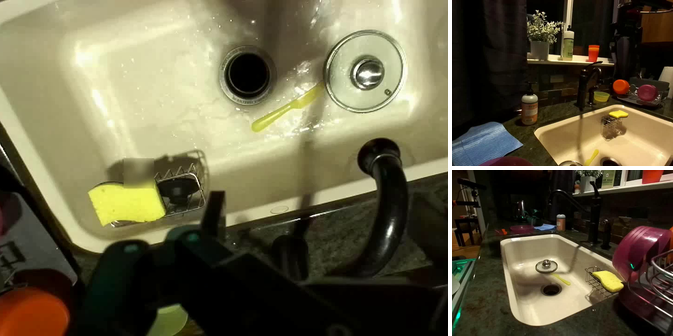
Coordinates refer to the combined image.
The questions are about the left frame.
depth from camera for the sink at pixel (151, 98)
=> 70.4cm
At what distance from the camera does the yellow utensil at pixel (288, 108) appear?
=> 68.0cm
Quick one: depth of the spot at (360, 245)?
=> 53.3cm
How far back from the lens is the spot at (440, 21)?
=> 52.3cm
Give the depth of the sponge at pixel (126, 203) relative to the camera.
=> 60.5cm
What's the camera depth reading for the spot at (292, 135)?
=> 69.8cm
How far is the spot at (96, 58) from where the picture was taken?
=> 68.2cm
